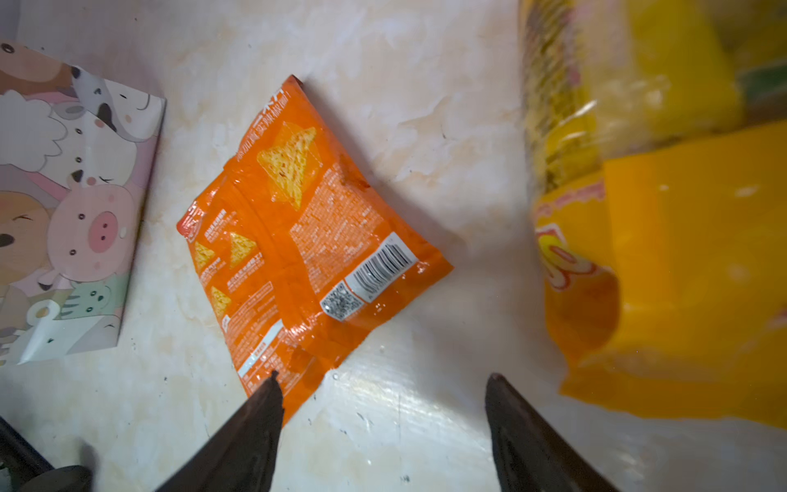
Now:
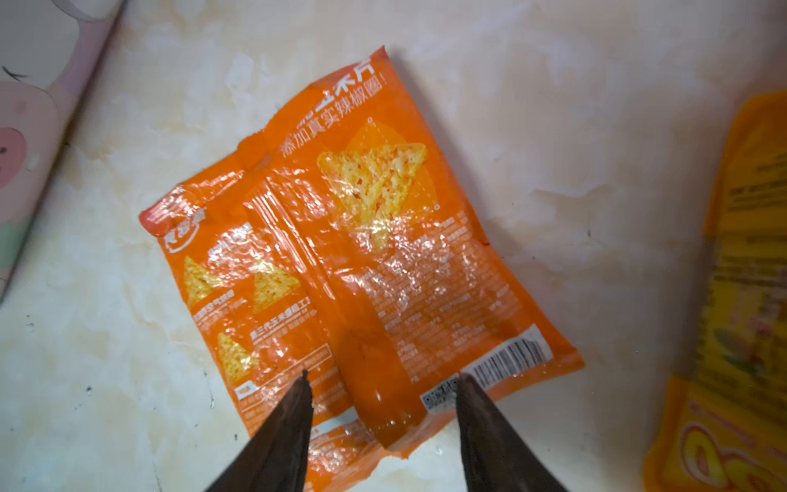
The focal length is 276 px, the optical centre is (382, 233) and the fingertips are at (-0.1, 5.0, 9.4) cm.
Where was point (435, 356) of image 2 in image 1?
[330, 272]
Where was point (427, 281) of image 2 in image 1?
[324, 220]
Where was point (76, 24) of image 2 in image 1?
[134, 145]
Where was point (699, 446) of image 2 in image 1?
[549, 246]
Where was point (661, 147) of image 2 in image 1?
[476, 52]
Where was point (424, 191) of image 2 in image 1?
[314, 157]
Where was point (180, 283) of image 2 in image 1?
[194, 261]
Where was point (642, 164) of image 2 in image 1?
[466, 70]
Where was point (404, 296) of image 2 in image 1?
[315, 236]
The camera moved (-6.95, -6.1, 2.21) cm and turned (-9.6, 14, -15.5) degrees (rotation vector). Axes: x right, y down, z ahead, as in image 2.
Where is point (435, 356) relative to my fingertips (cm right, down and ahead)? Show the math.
Same point in image 1: (330, 272)
Lens distortion: small
With the camera's turn undone = (330, 272) rotated by (9.6, -14, 15.5) degrees = (253, 201)
Parallax in x = 253 - 435 = -182 px
Pixels from centre = 253 - 382 = -129 px
Depth = (focal length * move right - pixels from centre * move ahead) / parallax = (276 * (-6.95) - (-129) * 2.21) / (-182) = (-1918.2 - (-285.09)) / (-182) = -1633.11 / (-182) = 9.0 cm
Right of the camera ~ 1.8 cm
Down from the camera ~ 3.8 cm
Offset = (right, down, depth) - fingertips = (1.8, 3.8, 9.0) - (-0.1, 5.0, 9.4) = (1.9, -1.2, -0.4) cm
Between the fingers? maybe
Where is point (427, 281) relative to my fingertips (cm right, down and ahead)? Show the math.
Same point in image 1: (324, 220)
Lens distortion: small
With the camera's turn undone = (324, 220) rotated by (9.6, -14, 15.5) degrees = (259, 143)
Parallax in x = 259 - 427 = -168 px
Pixels from centre = 259 - 382 = -123 px
Depth = (focal length * move right - pixels from centre * move ahead) / parallax = (276 * (-6.95) - (-123) * 2.21) / (-168) = (-1918.2 - (-271.83)) / (-168) = -1646.37 / (-168) = 9.8 cm
Right of the camera = (x - centre x) * depth / focal length = (427 - 382) * 9.8 / 276 = 1.6 cm
Down from the camera = (y - centre y) * depth / focal length = (281 - 233) * 9.8 / 276 = 1.7 cm
Offset = (right, down, depth) - fingertips = (1.6, 1.7, 9.8) - (-0.1, 5.0, 9.4) = (1.7, -3.3, 0.4) cm
Between the fingers? no
